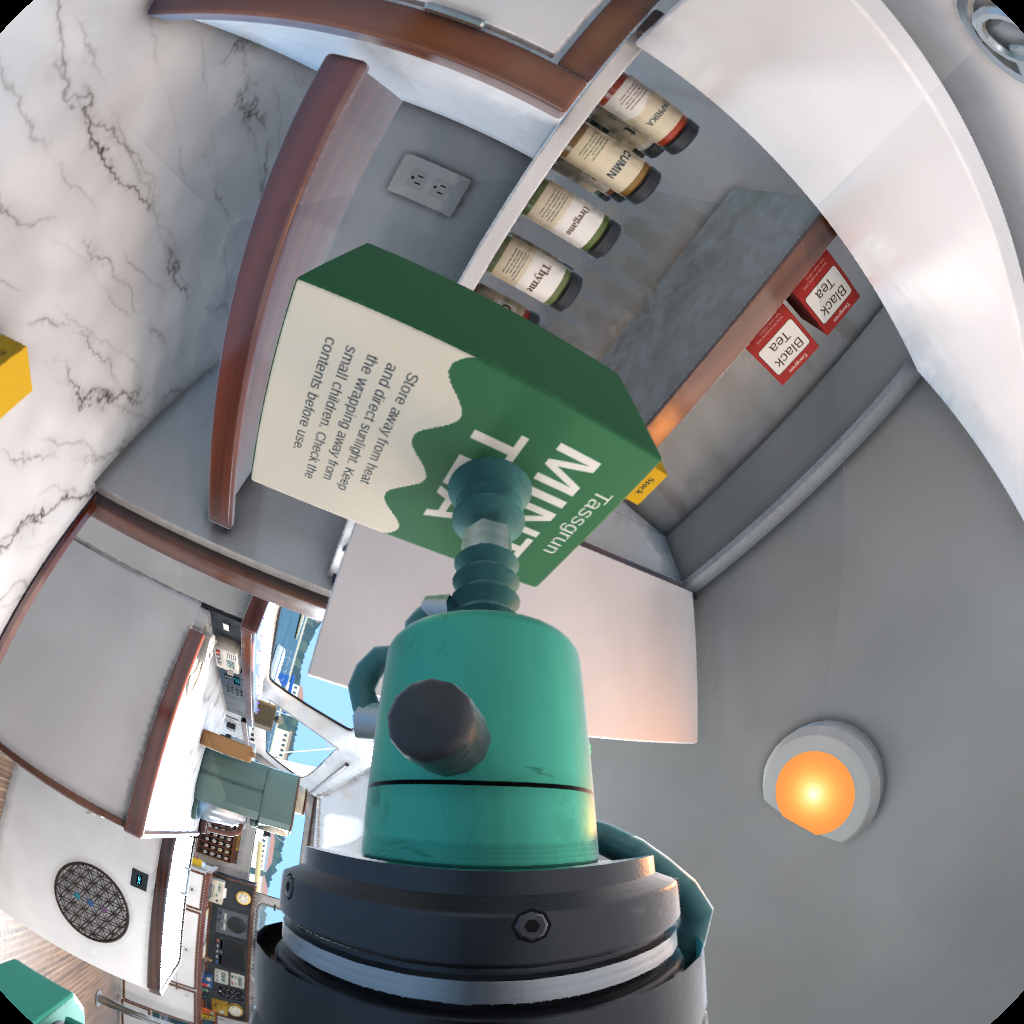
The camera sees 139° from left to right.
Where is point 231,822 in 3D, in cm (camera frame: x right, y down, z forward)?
(-108.8, 120.4, 106.6)

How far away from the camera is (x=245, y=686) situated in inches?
47.34

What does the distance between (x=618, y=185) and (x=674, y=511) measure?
551 mm

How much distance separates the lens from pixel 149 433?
454 mm

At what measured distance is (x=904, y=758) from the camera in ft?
0.827

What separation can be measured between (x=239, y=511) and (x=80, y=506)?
0.774 ft

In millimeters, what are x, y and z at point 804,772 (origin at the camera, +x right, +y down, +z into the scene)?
(340, 303, 342)

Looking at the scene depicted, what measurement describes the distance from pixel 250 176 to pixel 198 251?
134 mm

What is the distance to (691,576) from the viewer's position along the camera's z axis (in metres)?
0.617

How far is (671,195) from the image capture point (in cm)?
48.1

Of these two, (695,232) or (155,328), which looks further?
(695,232)

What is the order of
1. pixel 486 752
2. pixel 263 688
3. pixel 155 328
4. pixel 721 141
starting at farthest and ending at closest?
pixel 263 688
pixel 721 141
pixel 155 328
pixel 486 752

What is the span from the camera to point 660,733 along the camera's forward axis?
17.66 inches

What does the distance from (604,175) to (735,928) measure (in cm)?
86.3

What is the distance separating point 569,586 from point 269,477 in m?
0.403

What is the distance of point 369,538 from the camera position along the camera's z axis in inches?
15.22

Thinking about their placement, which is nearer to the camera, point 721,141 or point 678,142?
point 678,142

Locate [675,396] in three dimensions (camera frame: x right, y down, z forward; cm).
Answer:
(17.4, -12.3, 41.5)

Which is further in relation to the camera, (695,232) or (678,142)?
(695,232)

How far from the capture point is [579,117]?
226 millimetres

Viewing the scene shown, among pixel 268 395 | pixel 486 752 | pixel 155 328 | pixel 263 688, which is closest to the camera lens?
pixel 486 752

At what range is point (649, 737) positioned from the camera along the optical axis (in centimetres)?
43.8

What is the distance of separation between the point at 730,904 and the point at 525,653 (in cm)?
62.2
